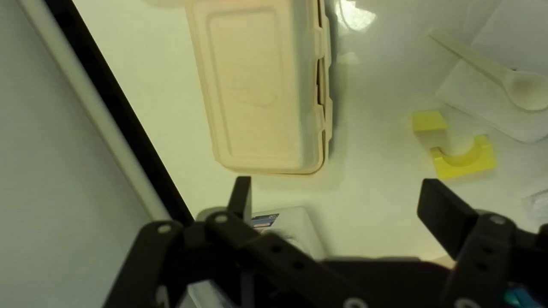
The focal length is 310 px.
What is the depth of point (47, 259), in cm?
40.6
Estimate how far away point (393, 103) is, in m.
0.383
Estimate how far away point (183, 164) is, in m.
0.499
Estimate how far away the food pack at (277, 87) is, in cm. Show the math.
Actual size ≈ 14.5 cm
Edges: (201, 87), (329, 87)
Size in the image = 329 - 201 = 128 px
Depth = focal length · actual size / size in the image = 310 · 14.5 / 128 = 35.1 cm
